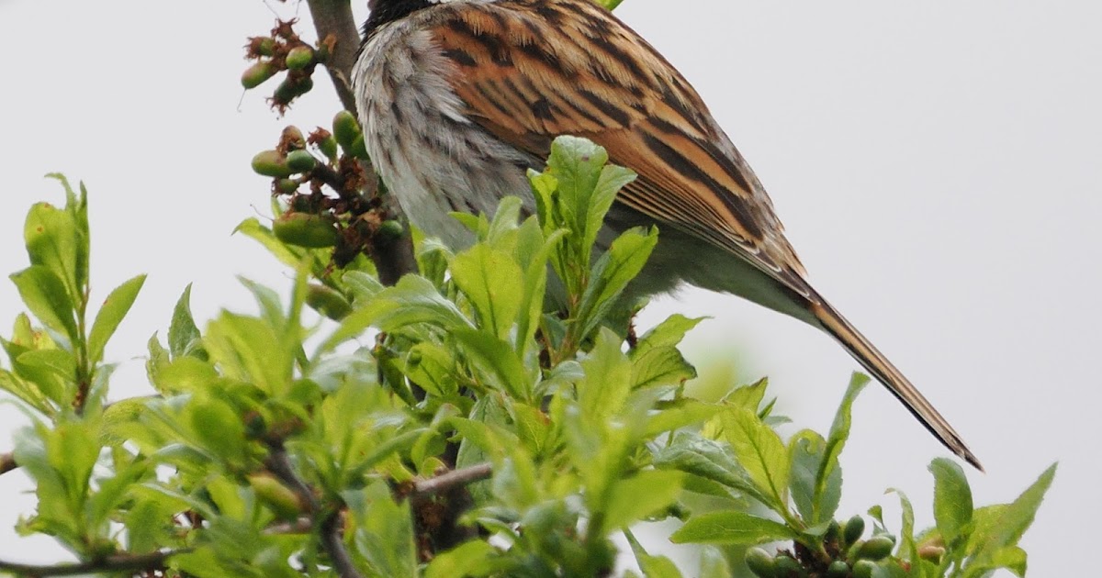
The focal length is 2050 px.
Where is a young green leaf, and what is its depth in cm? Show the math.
Position in the image: (732, 529)
Edges: (674, 532), (798, 533)
Size in pixels = √((798 - 674)² + (533 - 532)²) = 124 px
Real size ≈ 2.1 cm
Distance from the camera = focal length × real size / size in pixels = 2050 × 2.1 / 124 = 34.7 cm
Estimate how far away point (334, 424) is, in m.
0.299
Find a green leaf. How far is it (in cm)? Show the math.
Position in the image: (400, 312)
Edges: (320, 348), (453, 303)
Size in pixels = √((453 - 320)² + (348 - 303)²) = 140 px
Real size ≈ 2.3 cm
Distance from the camera = focal length × real size / size in pixels = 2050 × 2.3 / 140 = 33.7 cm
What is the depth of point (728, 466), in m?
0.348
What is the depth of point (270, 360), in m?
0.300
